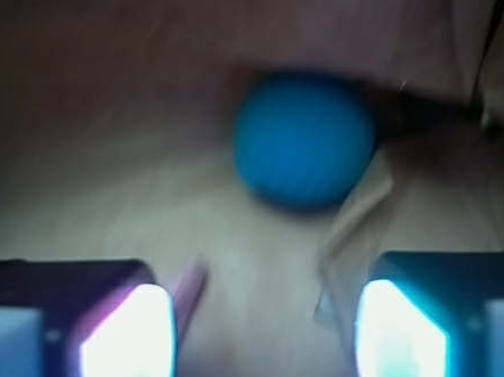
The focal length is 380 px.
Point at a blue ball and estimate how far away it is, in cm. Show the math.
Location: (306, 130)
Endpoints: (235, 140), (374, 140)
Size in the image = 374 − 235 = 139 px
Actual size ≈ 4.2 cm
Distance from the camera = focal length × actual size / size in the image = 380 × 4.2 / 139 = 11.5 cm
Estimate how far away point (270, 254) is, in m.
0.120
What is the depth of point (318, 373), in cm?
10.2
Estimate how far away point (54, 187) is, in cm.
12.5
